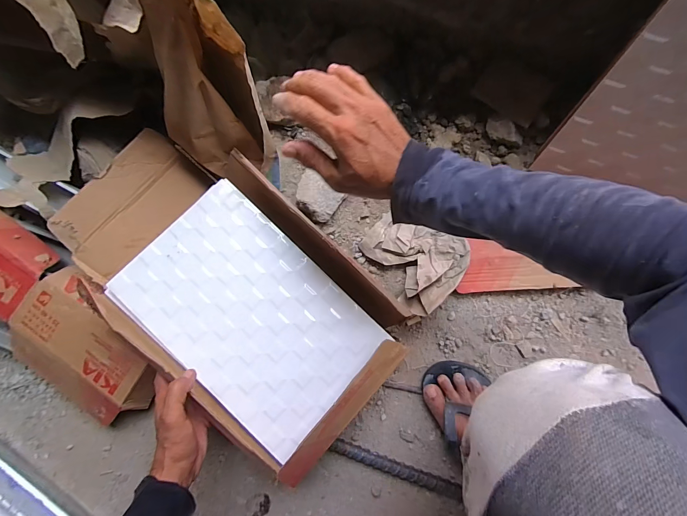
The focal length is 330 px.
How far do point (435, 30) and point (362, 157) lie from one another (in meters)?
0.46

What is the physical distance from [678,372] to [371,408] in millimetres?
465

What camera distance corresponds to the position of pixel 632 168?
50.4cm

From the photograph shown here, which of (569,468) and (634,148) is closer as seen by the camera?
(569,468)

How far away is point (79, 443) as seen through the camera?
2.058ft

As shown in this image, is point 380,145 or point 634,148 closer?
point 380,145

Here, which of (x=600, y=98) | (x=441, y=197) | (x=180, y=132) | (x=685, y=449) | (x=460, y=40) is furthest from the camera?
(x=460, y=40)

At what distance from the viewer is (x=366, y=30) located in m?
0.61

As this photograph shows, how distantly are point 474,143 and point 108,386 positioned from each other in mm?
784

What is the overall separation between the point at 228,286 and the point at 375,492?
42.9 centimetres

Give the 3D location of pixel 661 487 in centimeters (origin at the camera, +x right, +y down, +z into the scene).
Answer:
(12.7, 9.2, 13.0)

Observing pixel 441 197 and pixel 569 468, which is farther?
pixel 441 197

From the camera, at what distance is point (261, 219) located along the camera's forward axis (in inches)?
21.74

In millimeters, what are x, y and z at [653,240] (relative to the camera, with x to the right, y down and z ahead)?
(218, -12, 229)

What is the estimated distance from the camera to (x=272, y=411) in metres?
0.50

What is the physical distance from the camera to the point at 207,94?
18.86 inches

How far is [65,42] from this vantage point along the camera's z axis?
1.178 ft

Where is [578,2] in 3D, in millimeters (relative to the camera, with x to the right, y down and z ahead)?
(332, -361, 460)

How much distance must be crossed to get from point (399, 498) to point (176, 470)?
0.37 metres

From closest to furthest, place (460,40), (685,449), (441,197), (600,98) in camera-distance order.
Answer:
(685,449) → (441,197) → (600,98) → (460,40)

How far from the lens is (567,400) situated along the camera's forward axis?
0.534 feet

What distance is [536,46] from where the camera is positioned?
545 millimetres

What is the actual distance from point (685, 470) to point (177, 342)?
552mm
